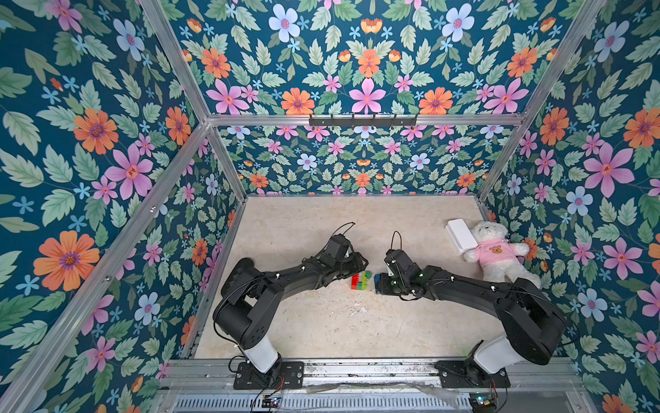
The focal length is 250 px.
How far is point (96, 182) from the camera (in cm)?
56.6
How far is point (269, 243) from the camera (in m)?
1.054
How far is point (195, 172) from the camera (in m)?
0.922
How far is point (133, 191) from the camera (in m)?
0.659
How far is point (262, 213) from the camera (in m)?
1.160
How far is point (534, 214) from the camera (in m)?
0.930
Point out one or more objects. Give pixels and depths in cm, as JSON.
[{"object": "white rectangular box", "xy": [460, 235], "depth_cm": 102.5}]
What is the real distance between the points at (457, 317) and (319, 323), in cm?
47.4
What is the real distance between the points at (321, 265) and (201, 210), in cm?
57.4
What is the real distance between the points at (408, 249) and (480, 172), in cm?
51.0
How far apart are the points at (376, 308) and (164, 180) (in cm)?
77.4
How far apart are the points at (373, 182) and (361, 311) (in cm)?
60.3
